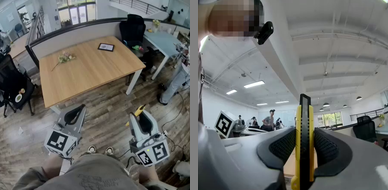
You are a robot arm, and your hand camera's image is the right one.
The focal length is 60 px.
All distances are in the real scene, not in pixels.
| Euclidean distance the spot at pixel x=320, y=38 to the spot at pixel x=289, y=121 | 6.07 meters. |
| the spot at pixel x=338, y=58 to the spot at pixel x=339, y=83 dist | 2.84 meters. |
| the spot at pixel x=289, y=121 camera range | 5.77 meters. |
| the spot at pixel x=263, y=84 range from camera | 4.44 meters. |
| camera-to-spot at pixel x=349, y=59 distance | 2.07 meters. |
